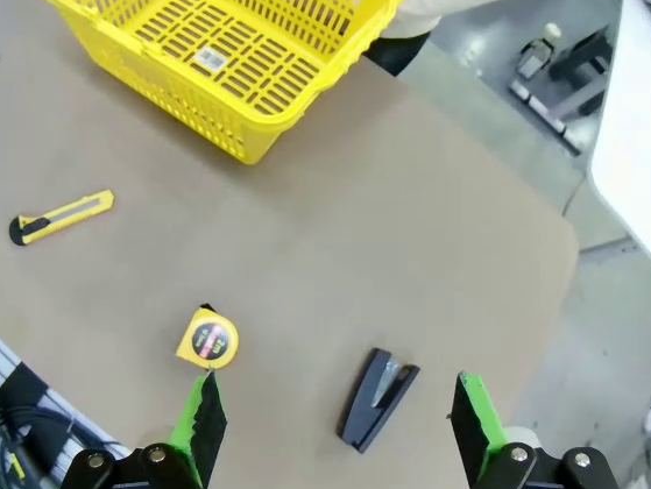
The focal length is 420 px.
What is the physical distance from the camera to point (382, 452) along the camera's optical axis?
1.527 ft

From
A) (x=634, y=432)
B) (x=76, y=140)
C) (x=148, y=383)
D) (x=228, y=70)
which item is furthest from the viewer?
(x=634, y=432)

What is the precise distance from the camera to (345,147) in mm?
531

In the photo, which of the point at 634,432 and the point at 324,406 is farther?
the point at 634,432

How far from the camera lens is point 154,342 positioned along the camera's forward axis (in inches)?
17.14

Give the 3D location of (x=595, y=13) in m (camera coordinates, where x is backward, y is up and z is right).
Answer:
(-2.272, 1.681, 1.935)

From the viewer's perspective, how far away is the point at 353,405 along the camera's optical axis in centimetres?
44.1

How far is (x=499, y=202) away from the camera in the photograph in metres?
0.57

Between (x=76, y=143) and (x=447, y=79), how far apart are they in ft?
5.49

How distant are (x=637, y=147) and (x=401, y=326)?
2.315 ft

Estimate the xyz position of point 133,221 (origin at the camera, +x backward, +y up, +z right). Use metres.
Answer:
(-0.455, 0.027, -0.223)

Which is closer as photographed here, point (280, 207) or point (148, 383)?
point (148, 383)

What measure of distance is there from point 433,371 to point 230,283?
271 mm

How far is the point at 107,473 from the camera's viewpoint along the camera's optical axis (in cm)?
8.0

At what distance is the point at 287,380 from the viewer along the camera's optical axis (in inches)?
18.10

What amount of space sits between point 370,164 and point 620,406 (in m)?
2.09

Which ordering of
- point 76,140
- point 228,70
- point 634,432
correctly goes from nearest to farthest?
point 76,140 < point 228,70 < point 634,432

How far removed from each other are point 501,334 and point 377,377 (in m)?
0.20

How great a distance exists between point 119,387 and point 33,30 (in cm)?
52.7

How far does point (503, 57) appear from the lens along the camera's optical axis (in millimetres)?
1885

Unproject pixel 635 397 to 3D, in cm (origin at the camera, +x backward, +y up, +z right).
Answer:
(-173.1, -82.0, 166.7)

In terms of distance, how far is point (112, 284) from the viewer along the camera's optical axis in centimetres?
43.7

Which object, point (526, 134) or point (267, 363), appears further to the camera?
point (526, 134)
